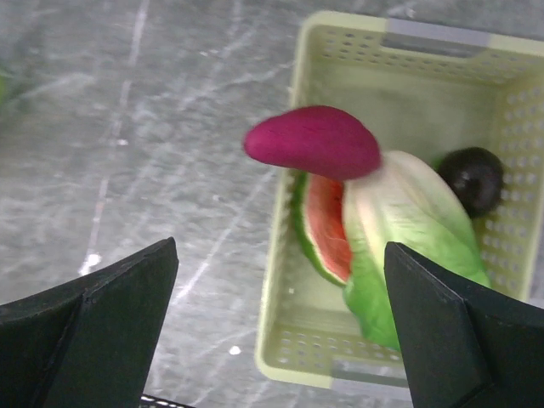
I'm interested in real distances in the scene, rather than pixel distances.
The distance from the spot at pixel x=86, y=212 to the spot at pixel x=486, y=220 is 40.2cm.
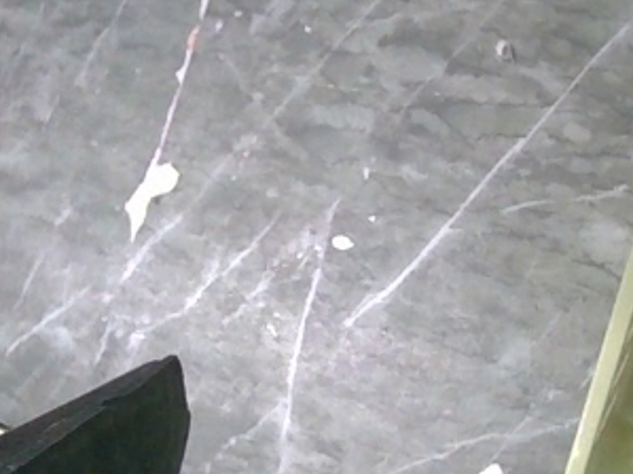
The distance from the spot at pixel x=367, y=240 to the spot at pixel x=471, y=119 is 6.1cm.
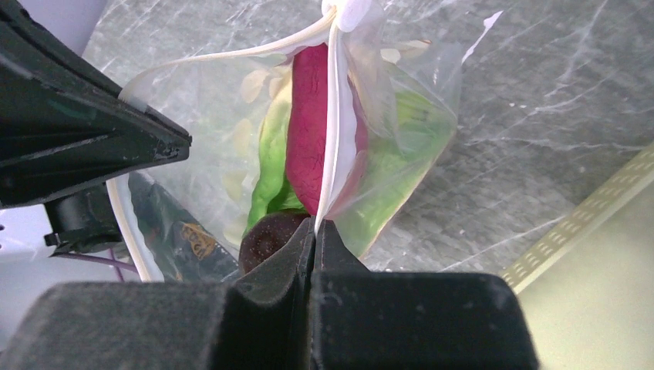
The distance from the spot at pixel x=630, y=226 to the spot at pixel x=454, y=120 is 19.5cm.
